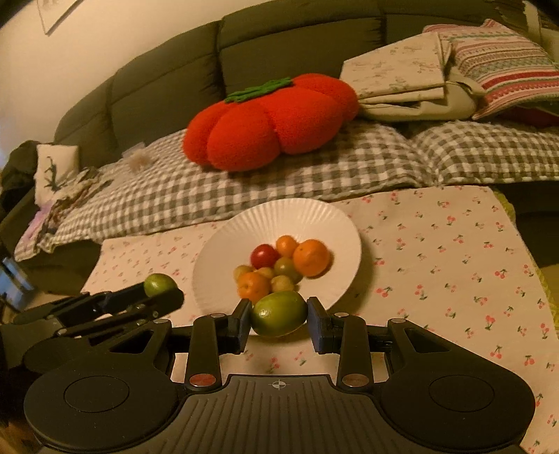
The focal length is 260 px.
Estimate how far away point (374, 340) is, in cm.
8.4
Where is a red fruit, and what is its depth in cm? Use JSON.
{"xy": [265, 256], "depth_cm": 31.8}
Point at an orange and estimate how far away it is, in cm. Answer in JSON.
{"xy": [311, 256], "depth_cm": 27.8}
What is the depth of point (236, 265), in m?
0.345
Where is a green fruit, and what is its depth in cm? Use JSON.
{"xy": [278, 314], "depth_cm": 12.2}
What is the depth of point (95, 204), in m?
0.608
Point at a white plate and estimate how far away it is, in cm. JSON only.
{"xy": [303, 219], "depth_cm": 35.3}
